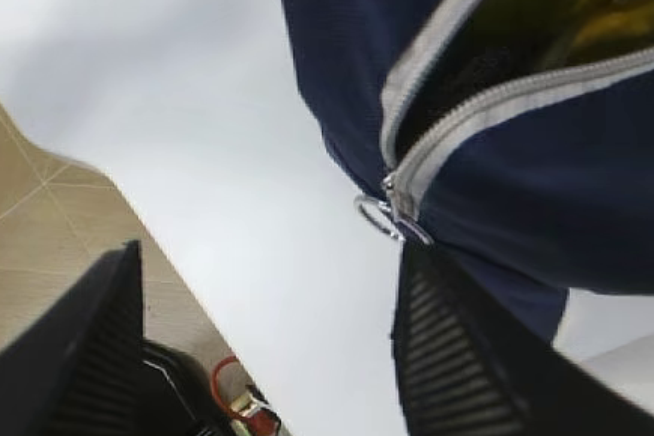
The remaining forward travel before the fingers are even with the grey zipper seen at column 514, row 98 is 3.7cm.
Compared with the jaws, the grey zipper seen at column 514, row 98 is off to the right.
